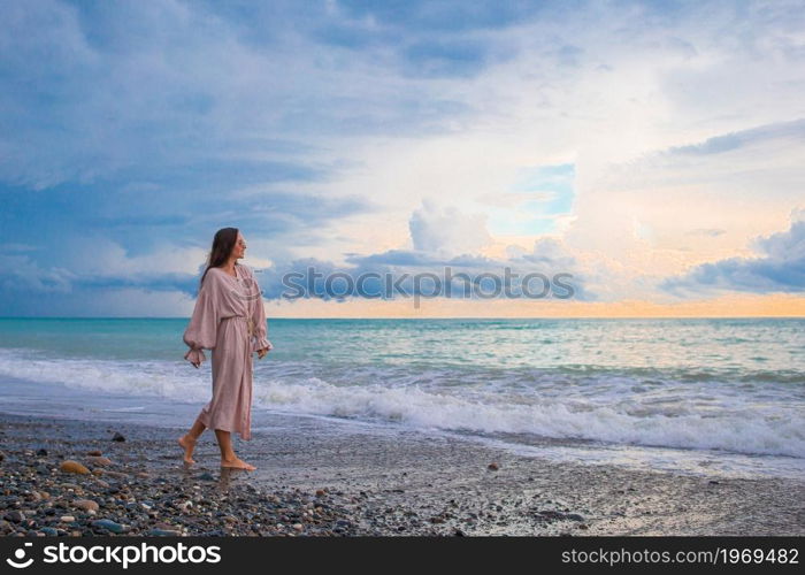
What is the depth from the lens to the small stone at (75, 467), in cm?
624.6
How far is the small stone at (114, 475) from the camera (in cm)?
623.0
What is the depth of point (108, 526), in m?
4.250
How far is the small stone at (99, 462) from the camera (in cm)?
686.7
